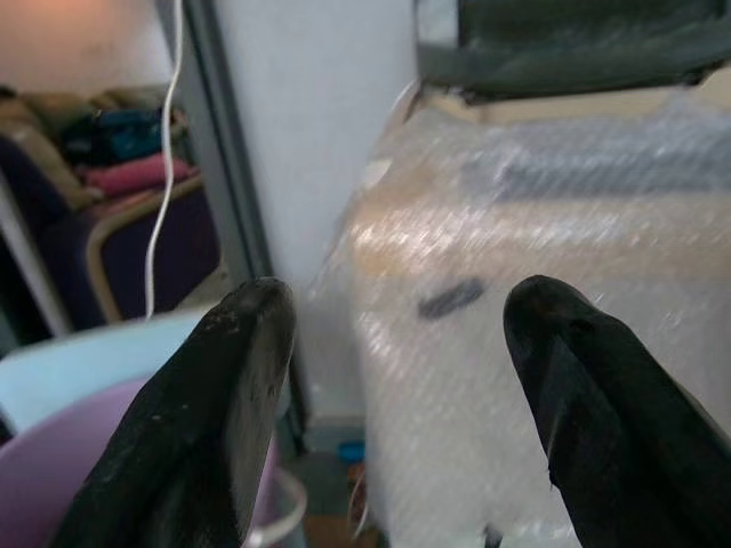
### Give the depth of the spot at pixel 444,248 relative to the camera.
0.296 m.

### So is the spot at pixel 616,348 further from the camera than 0.033 m, would you say? Answer yes or no.
Yes.

### Say how far the spot at pixel 223,166 is from the spot at pixel 444,248.
0.577 m.

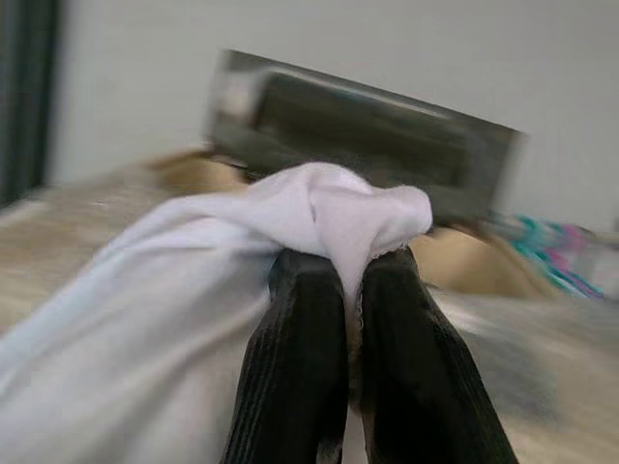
### Give the depth of the spot at pixel 198,425 relative to the camera.
0.069 m.

### So is the spot at pixel 202,374 further from the camera than 0.04 m, would you say? Answer yes or no.
Yes.

### Say how far the spot at pixel 222,263 is from the spot at pixel 452,350.
0.053 m.

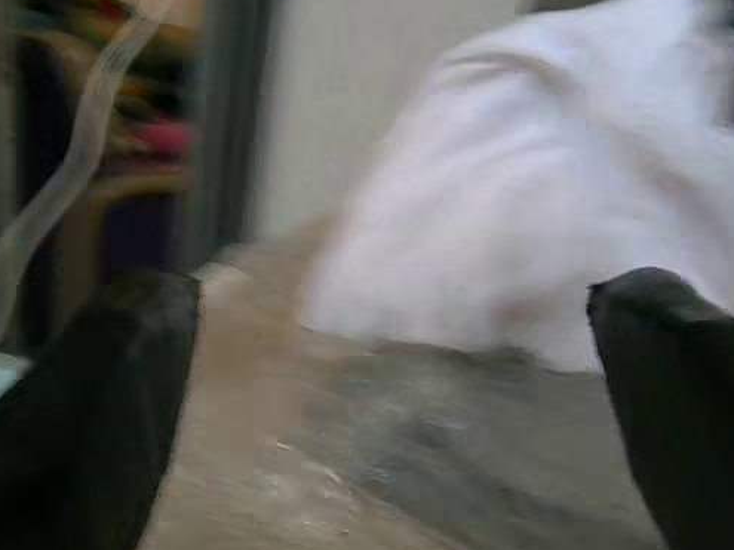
### Give the depth of the spot at pixel 200,117 relative to the camera.
0.770 m.

### So is the spot at pixel 727,325 further from the camera than 0.1 m, would you say? Answer yes or no.
No.

### Say how far the spot at pixel 614,331 is from the spot at pixel 627,426.
0.015 m.

